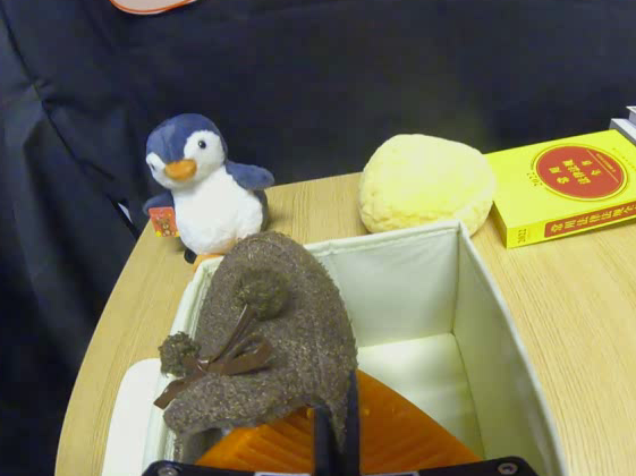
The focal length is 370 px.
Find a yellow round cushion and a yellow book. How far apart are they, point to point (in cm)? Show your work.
Yellow round cushion: at (426, 181), depth ≈ 38.2 cm
Yellow book: at (578, 188), depth ≈ 41.4 cm
Offset across the image ≈ 22.1 cm
Depth offset = 41.4 − 38.2 = 3.2 cm
Total distance = √(offset across the image² + depth offset²) = √(22.1² + 3.2²) = 22.3 cm
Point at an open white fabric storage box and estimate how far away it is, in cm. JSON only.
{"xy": [486, 333], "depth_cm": 20.8}
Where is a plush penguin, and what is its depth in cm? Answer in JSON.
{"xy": [202, 188], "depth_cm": 42.3}
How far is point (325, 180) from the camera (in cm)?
62.6
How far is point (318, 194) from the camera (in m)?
0.593
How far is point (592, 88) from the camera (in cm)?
55.1
